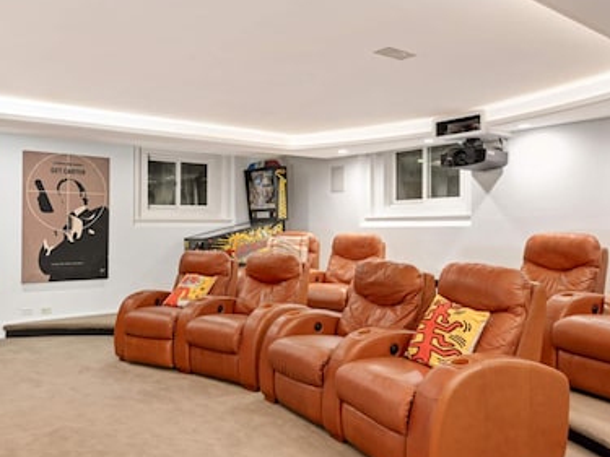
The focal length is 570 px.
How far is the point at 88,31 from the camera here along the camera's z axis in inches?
134

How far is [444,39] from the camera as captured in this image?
3736mm

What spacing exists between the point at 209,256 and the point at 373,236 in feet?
6.86

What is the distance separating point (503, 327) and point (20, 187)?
5420mm

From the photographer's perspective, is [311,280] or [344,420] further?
[311,280]

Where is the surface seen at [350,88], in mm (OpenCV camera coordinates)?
(381, -1205, 4971)

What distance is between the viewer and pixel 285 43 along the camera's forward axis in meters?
3.74

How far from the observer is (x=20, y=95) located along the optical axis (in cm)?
488

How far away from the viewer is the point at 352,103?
217 inches

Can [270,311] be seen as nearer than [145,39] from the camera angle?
No

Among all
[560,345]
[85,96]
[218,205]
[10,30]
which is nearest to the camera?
[10,30]

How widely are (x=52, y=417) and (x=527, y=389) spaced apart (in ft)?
9.28

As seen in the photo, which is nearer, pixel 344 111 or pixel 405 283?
pixel 405 283

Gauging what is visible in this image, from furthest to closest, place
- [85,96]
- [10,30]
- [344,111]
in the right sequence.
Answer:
1. [344,111]
2. [85,96]
3. [10,30]

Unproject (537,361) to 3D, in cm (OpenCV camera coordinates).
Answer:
(117, 67, 300)

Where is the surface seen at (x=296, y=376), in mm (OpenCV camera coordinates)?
(-58, 928, 3609)

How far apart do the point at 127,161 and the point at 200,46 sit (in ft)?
12.5

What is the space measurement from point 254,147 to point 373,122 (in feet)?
5.04

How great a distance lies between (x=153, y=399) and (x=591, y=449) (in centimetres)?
275

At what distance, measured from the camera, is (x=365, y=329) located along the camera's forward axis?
3.55 m

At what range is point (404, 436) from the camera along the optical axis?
2.67 m

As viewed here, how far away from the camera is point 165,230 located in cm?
759

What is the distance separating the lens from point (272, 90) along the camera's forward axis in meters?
5.01
